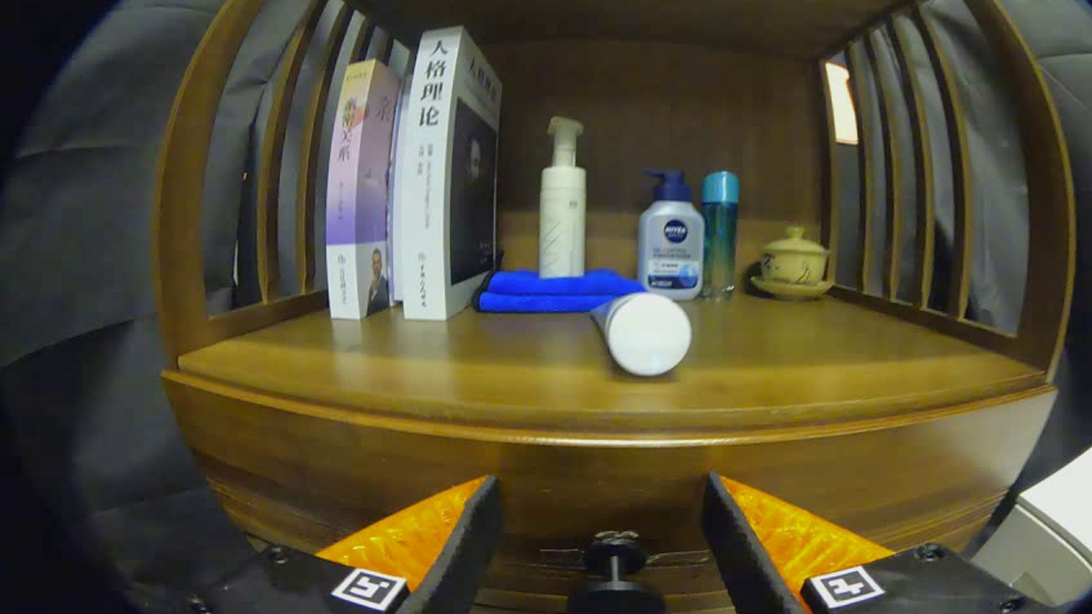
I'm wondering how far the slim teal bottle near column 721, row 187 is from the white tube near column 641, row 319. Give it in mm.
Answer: Estimated: 256 mm.
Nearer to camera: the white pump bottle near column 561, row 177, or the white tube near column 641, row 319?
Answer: I'd say the white tube.
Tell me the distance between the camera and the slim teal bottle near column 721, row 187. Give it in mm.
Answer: It's about 373 mm away.
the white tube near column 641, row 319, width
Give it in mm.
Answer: Something like 37 mm.
